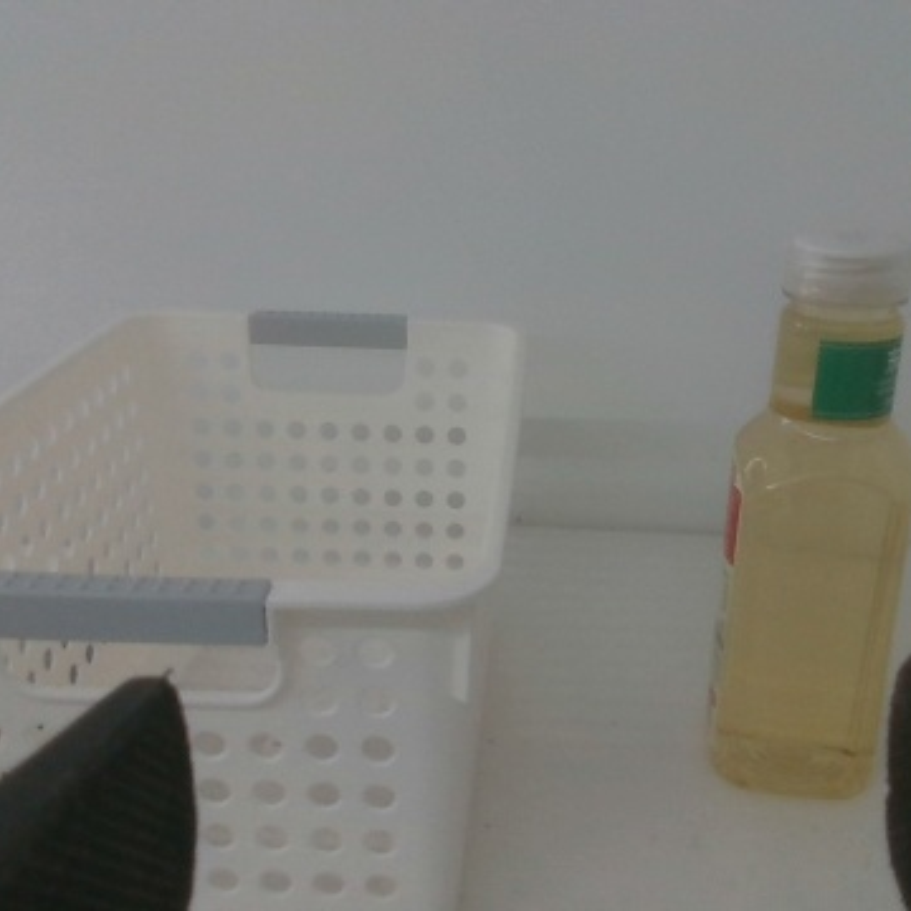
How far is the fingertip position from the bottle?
28 centimeters.

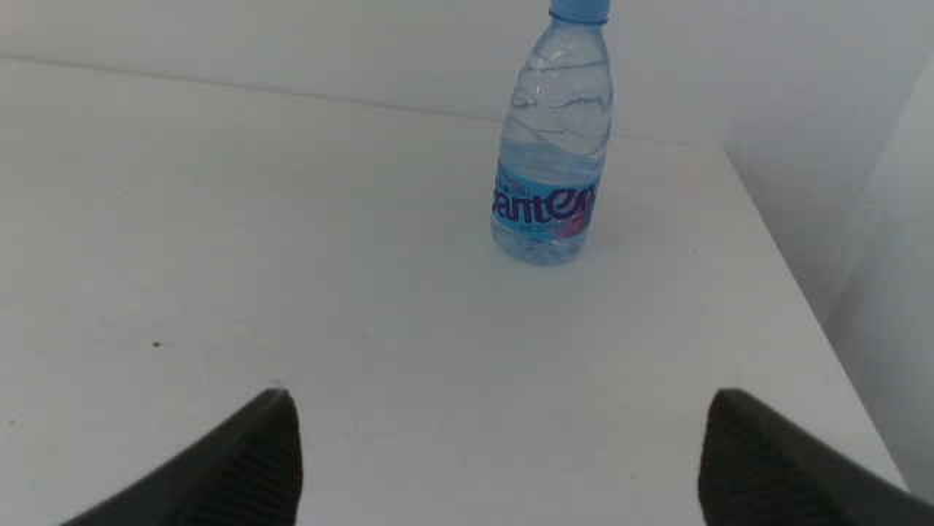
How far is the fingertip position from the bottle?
29 centimeters.

